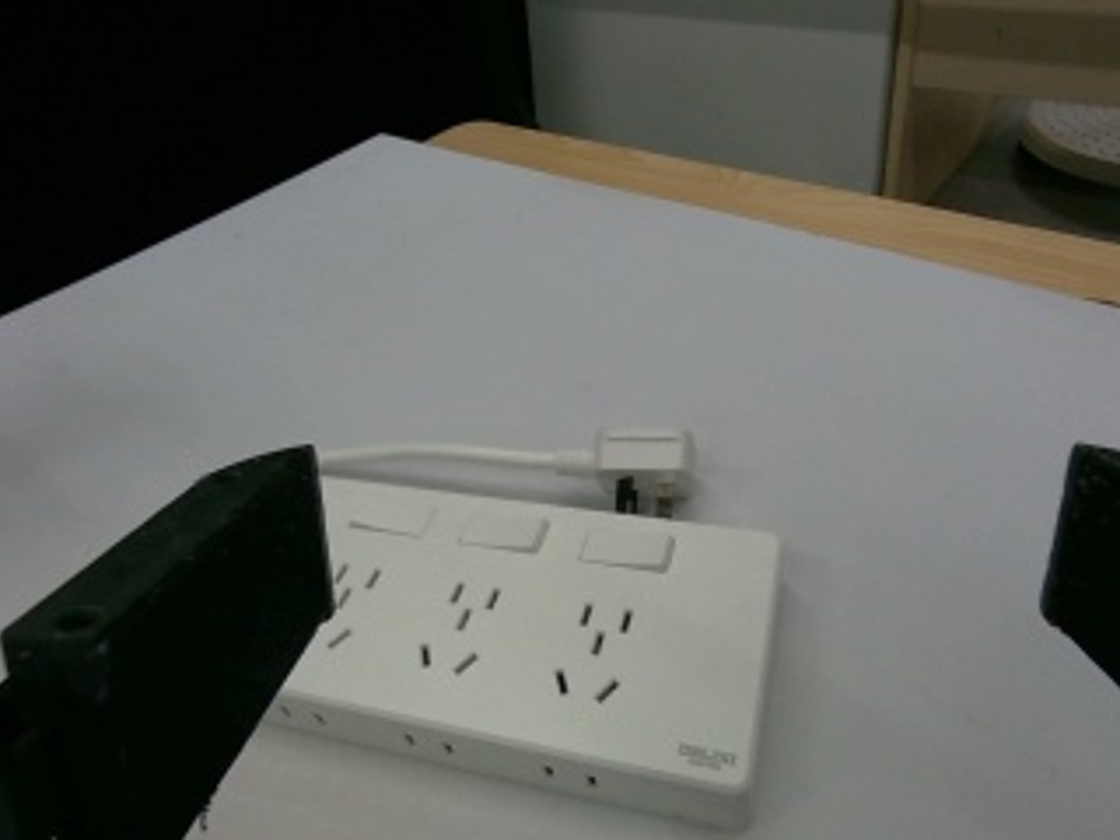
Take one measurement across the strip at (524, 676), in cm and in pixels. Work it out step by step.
True size ≈ 8.5 cm
Edges: (504, 774), (560, 510)
Apparent size = √((560 − 504)² + (774 − 510)²) = 270 px
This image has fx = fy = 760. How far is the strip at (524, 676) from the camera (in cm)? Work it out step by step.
Distance from the camera = focal length × true size ÷ apparent size = 760 × 8.5 ÷ 270 = 23.9 cm
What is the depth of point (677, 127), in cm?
160.9
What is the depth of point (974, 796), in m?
0.203
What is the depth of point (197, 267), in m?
0.501
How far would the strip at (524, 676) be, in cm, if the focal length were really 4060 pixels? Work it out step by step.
Distance from the camera = focal length × true size ÷ apparent size = 4060 × 8.5 ÷ 270 = 127.8 cm
